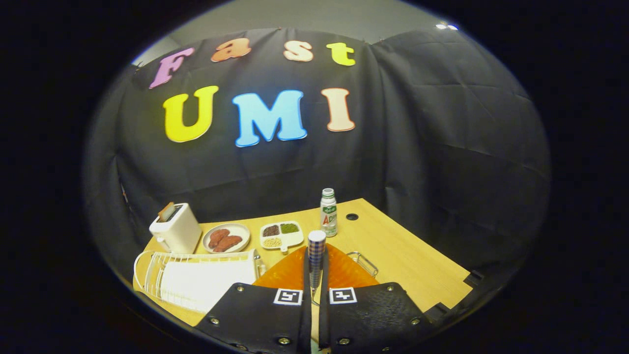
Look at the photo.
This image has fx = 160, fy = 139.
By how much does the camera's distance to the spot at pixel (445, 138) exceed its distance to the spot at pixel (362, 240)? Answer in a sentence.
The depth gap between the spot at pixel (362, 240) and the farther spot at pixel (445, 138) is 8.8 centimetres.
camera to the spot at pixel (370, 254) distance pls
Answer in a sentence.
The camera sees the spot at pixel (370, 254) at a depth of 43.0 centimetres.
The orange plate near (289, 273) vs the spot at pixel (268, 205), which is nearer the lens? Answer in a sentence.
Comparing the orange plate near (289, 273) with the spot at pixel (268, 205), the nearer to the camera is the orange plate near (289, 273).
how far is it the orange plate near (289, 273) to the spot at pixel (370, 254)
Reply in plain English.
Straight-line distance, the orange plate near (289, 273) to the spot at pixel (370, 254): 42.2 centimetres.
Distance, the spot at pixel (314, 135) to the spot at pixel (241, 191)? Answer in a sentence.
The distance of the spot at pixel (314, 135) from the spot at pixel (241, 191) is about 50.5 centimetres.
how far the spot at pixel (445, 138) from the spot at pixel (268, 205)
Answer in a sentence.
The segment joining the spot at pixel (445, 138) and the spot at pixel (268, 205) has a length of 100.8 centimetres.
